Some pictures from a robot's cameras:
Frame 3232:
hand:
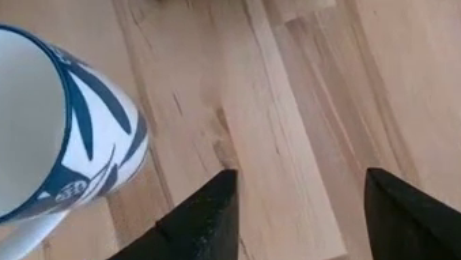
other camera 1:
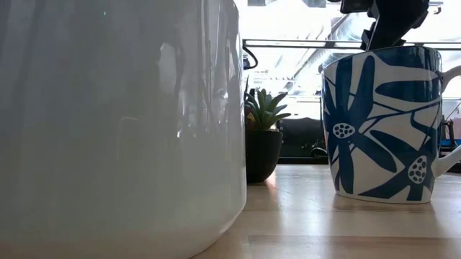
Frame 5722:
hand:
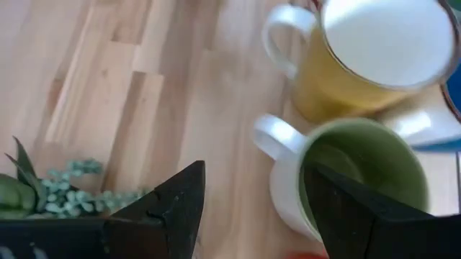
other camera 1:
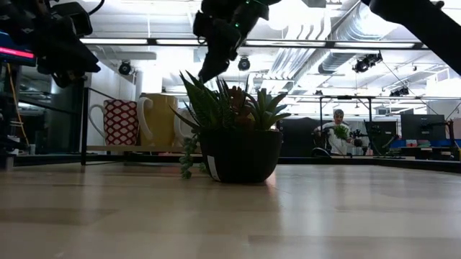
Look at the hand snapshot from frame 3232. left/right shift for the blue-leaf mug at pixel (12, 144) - 13.7 cm to the left
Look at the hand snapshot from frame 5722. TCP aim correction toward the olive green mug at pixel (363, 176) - 11.5 cm to the right; 6.6 cm down
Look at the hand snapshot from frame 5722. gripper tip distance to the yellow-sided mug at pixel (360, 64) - 10.1 cm
